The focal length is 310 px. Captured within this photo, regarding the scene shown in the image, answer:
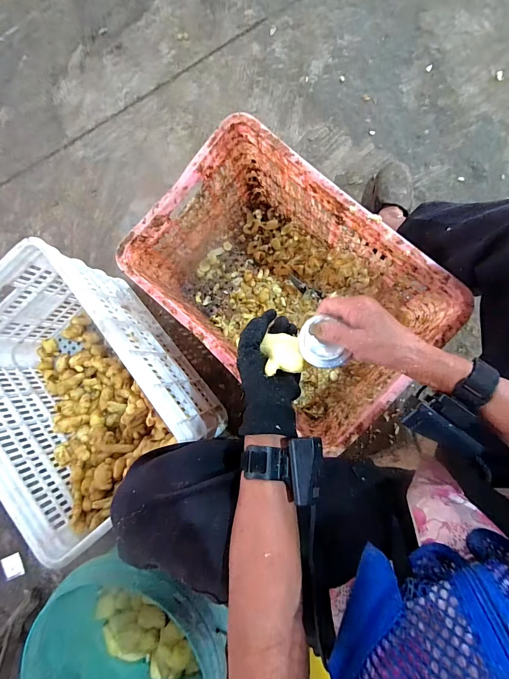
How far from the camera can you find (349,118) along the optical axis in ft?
2.577

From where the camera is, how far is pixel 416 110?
76.6 cm

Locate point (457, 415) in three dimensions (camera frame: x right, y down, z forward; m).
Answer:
(0.187, 0.070, 0.286)

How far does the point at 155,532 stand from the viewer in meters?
0.342

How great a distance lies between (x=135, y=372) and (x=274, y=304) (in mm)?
358

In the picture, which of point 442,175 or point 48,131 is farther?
point 48,131

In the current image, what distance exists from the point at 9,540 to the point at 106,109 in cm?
124.6

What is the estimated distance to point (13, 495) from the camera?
0.573m

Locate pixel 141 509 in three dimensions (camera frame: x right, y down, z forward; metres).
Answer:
(-0.127, 0.191, 0.346)

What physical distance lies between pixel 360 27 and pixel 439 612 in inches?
45.04

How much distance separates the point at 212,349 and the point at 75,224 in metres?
0.679

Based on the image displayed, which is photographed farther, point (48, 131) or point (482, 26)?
point (48, 131)

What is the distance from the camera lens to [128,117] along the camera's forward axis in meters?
0.891

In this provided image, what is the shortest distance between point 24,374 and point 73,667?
1.987 ft

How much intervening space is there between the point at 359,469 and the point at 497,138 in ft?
2.717

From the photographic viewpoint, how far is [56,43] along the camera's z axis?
0.931m

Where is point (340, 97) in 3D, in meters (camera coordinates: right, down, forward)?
(0.218, -0.613, 0.792)

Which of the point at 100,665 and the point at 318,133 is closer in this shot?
the point at 100,665

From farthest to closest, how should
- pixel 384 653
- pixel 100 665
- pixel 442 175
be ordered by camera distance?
1. pixel 442 175
2. pixel 100 665
3. pixel 384 653

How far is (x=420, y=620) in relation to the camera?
8.72 inches

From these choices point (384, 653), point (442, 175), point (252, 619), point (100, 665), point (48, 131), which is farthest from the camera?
point (48, 131)

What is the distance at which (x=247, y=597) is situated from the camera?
0.955 feet

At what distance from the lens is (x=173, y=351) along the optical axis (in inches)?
31.75
